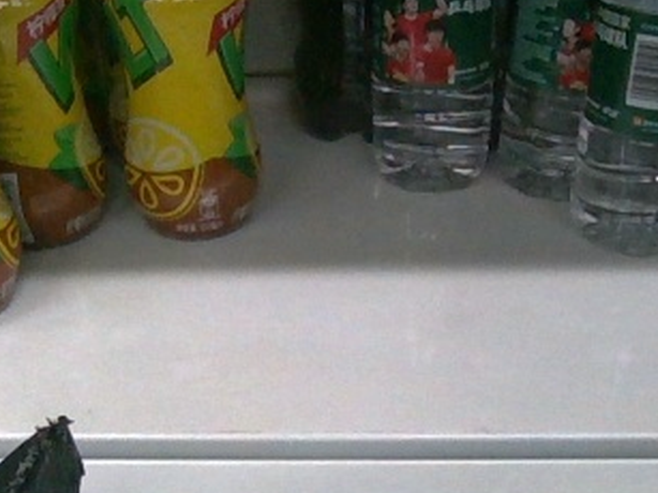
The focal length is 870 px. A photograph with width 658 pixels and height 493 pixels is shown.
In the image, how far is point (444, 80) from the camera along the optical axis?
43.3cm

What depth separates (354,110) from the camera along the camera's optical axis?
1.680ft

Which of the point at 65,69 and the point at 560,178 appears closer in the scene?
the point at 65,69

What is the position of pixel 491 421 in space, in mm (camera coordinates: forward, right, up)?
(308, 59, -63)

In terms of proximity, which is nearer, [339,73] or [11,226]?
[11,226]

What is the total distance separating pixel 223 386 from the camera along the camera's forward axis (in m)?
0.327

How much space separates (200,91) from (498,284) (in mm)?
159

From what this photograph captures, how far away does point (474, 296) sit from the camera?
1.244ft

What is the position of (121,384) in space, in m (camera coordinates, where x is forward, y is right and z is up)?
(0.329, -0.079, -0.053)

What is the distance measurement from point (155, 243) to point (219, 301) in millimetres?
63

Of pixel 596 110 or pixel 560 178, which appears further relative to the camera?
pixel 560 178

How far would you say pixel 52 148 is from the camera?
0.394 m

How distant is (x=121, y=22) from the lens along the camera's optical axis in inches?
14.57

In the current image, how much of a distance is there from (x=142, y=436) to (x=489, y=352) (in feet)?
0.457

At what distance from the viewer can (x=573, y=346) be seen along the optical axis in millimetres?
346

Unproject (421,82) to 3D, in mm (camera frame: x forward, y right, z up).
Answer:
(436, 47, 83)

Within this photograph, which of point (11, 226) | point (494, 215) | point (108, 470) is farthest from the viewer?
point (494, 215)

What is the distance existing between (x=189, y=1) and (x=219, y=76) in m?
0.038

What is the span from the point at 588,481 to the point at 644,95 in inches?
6.65

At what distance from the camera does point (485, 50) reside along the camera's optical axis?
0.434m

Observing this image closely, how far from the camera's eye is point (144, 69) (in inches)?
14.92

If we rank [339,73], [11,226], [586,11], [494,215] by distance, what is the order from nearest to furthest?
[11,226]
[586,11]
[494,215]
[339,73]

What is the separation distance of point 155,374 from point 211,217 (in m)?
0.103
